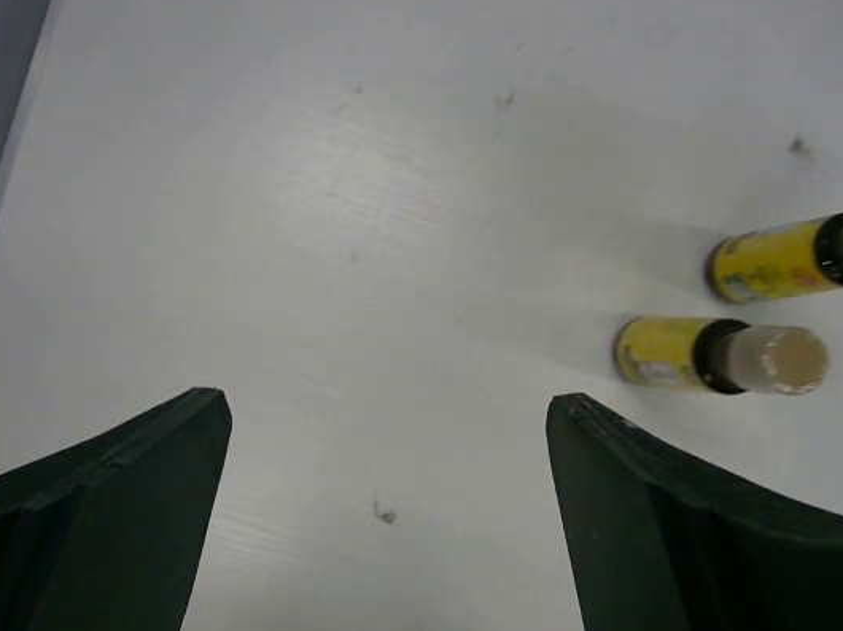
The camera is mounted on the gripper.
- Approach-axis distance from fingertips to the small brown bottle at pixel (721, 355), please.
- 8.4cm along the approach axis.
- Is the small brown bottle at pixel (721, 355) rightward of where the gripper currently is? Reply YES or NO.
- YES
